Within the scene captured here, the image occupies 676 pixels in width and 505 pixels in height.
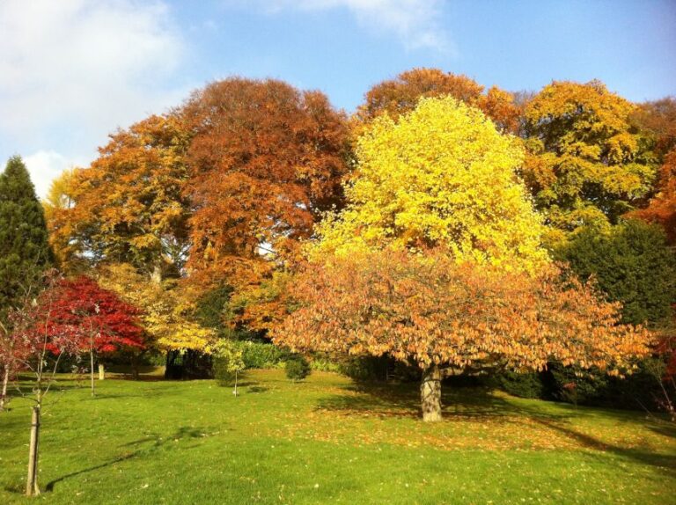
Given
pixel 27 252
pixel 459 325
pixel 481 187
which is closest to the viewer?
pixel 459 325

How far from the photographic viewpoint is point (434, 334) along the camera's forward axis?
477 inches

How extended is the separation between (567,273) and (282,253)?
1507cm

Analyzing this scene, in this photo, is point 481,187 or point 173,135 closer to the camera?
point 481,187

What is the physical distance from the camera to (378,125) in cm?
2356

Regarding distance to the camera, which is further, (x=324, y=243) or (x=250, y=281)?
(x=250, y=281)

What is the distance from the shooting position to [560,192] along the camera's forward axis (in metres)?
28.6

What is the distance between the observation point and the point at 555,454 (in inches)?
417

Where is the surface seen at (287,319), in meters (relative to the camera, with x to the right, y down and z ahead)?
(-1.45, 1.92, 13.78)

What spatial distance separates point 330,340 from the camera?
13.1 metres

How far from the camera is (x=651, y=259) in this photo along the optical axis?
19.3m

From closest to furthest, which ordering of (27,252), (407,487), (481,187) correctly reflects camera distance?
(407,487) → (481,187) → (27,252)

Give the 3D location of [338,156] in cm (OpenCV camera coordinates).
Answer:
(3, -640, 3200)

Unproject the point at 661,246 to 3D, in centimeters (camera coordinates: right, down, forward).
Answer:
(1303, -23, 1942)

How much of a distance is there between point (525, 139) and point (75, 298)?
28.2 metres

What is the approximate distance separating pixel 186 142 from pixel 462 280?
28730 mm

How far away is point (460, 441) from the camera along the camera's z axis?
1191 cm

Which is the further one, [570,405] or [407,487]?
[570,405]

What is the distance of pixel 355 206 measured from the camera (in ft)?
73.5

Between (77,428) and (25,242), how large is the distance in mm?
18450

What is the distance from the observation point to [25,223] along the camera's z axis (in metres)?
26.8

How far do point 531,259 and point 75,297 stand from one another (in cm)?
1914

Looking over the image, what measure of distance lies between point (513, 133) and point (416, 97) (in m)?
7.31
